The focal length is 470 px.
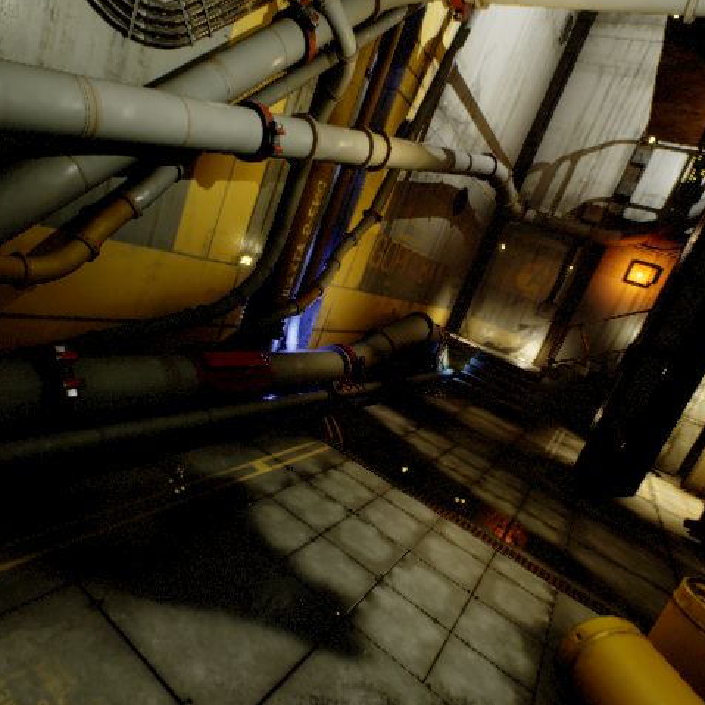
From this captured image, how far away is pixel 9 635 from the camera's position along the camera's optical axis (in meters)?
2.71

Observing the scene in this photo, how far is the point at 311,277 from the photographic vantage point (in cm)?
967

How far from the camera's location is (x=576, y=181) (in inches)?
659

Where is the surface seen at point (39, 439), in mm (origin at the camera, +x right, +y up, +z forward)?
(-2867, -792, 4083)

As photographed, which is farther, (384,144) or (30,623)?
(384,144)

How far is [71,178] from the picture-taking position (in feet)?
13.9

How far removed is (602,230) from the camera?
15771 mm

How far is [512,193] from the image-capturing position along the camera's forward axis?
1442 centimetres

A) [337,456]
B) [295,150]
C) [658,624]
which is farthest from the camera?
[337,456]

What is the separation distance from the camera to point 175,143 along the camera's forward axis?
4543 millimetres

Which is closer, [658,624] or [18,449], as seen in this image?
[18,449]

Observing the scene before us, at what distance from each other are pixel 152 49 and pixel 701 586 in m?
7.61

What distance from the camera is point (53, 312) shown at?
210 inches

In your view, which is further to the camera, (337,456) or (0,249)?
(337,456)

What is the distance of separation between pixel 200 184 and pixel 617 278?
14590mm

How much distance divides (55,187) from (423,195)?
9620 mm

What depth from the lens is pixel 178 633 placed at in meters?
3.18

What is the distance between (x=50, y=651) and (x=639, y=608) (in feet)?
21.1

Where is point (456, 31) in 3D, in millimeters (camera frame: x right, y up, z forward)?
(2064, 6478, 9769)

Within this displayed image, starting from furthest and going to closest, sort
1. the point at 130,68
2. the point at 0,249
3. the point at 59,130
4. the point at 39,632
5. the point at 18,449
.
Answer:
the point at 130,68, the point at 0,249, the point at 18,449, the point at 59,130, the point at 39,632

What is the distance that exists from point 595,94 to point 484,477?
48.1ft

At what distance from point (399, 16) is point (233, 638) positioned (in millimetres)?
8978

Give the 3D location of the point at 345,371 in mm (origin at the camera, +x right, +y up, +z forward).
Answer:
(-189, -396, 9665)
